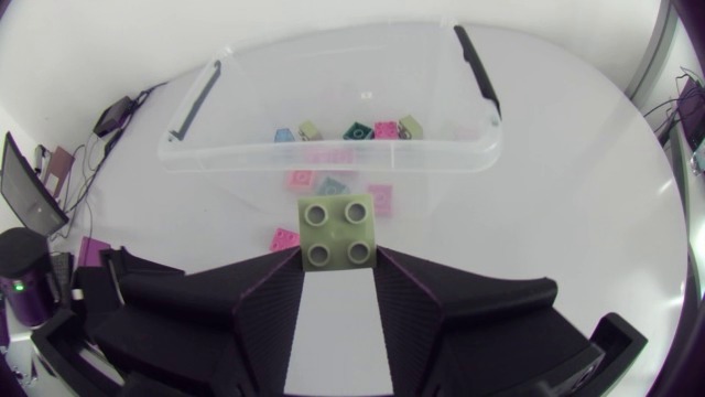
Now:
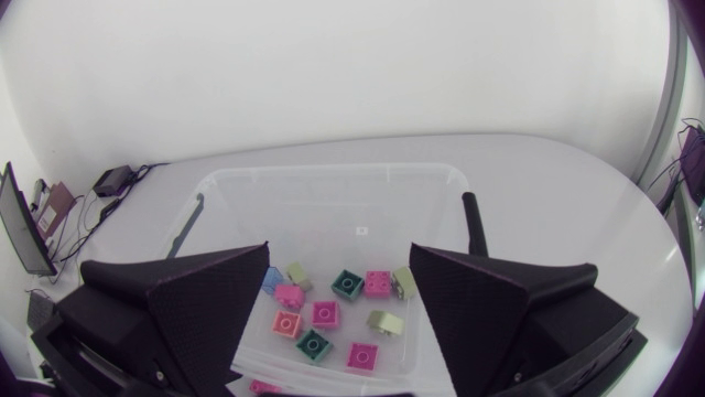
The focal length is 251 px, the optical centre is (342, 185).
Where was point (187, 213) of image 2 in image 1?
[205, 79]
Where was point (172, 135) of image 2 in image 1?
[170, 52]
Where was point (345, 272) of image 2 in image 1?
[356, 124]
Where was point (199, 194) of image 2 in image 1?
[217, 61]
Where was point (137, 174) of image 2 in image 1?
[136, 101]
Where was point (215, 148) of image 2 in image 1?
[214, 54]
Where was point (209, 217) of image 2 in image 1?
[227, 83]
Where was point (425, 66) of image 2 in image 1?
out of view
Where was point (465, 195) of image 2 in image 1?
[456, 29]
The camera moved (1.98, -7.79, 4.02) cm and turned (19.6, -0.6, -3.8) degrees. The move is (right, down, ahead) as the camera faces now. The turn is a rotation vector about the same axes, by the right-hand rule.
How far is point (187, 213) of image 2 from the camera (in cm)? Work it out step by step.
In image 1: (205, 79)
Lens distortion: too large to triangulate
Depth by eye ≈ 24.1 cm
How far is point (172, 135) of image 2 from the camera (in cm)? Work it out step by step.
In image 1: (170, 52)
Lens distortion: too large to triangulate
Depth by eye ≈ 63.2 cm
